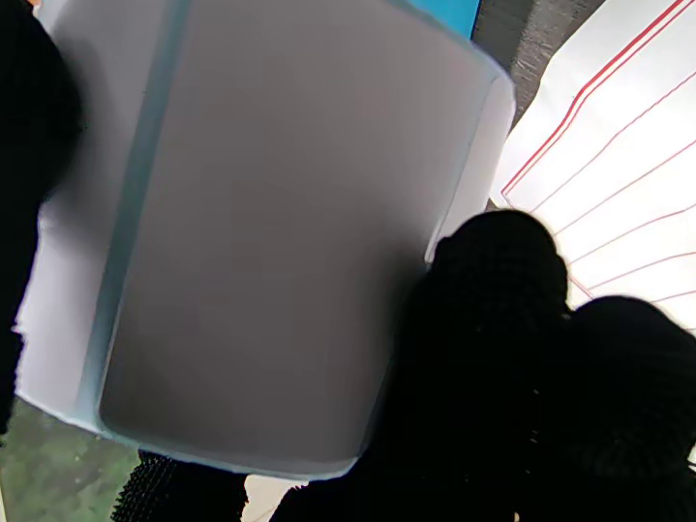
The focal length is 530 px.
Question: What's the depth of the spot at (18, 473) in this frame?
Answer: 43.9 cm

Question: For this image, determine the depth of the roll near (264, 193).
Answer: 8.3 cm

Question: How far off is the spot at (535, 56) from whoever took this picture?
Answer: 22.5 cm

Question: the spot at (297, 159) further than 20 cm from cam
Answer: no

